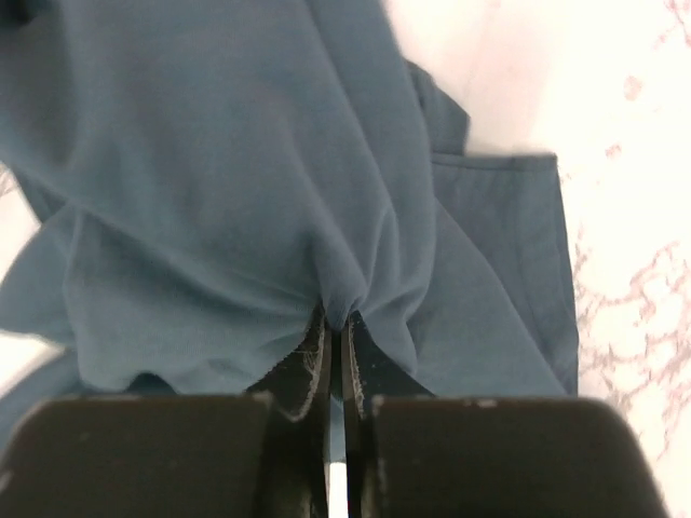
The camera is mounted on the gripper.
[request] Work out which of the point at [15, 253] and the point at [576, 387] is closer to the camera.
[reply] point at [15, 253]
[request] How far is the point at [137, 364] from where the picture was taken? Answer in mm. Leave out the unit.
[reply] 177
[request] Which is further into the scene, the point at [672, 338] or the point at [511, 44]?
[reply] point at [672, 338]
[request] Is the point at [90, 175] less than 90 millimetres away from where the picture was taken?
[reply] No
